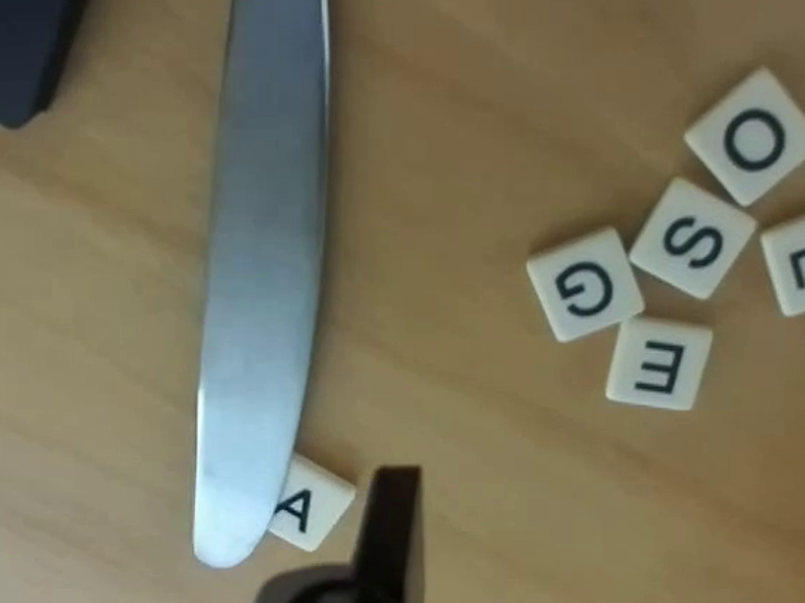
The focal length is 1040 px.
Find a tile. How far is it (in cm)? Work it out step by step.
Pixel: (754, 139)
Opposite edges: (712, 172), (794, 104)
Size in pixels = sqrt((794 - 712)^2 + (172 - 104)^2) = 107 px
True size: about 1.8 cm
Depth = focal length * true size / size in pixels = 1040 * 1.8 / 107 = 17.5 cm
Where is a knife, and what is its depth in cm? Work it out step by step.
Pixel: (264, 256)
Opposite edges: (212, 212), (323, 220)
Size in pixels = sqrt((323 - 212)^2 + (220 - 212)^2) = 111 px
True size: about 2.1 cm
Depth = focal length * true size / size in pixels = 1040 * 2.1 / 111 = 19.7 cm
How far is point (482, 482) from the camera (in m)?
0.227
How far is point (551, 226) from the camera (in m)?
0.200
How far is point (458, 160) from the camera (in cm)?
19.4
